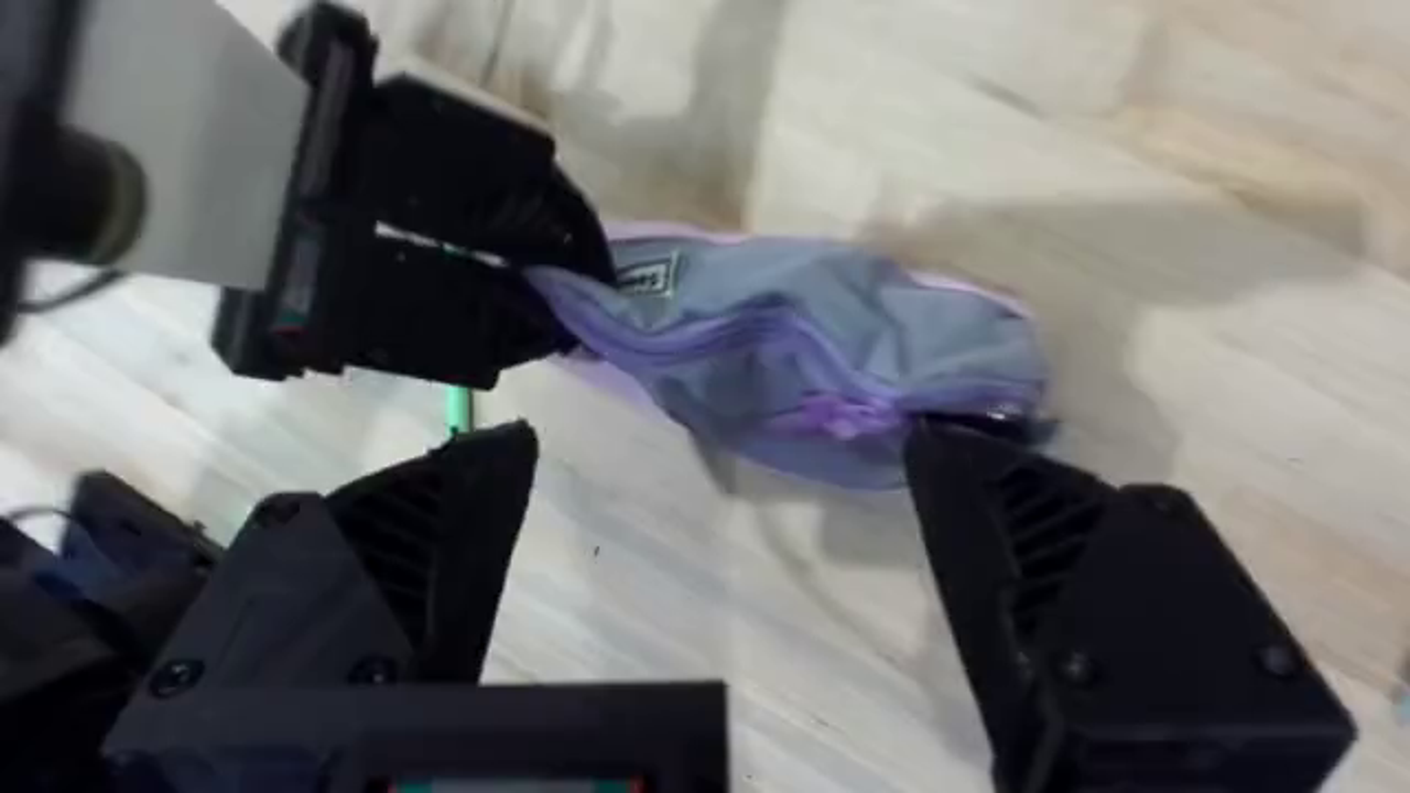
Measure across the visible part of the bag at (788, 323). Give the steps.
True size ~ 8.5 cm
Endpoints: (745, 454), (816, 241)
Size in pixels = sqrt((816 - 745)**2 + (454 - 241)**2) = 225 px
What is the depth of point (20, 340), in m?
0.469
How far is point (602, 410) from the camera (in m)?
0.380
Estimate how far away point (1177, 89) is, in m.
0.298
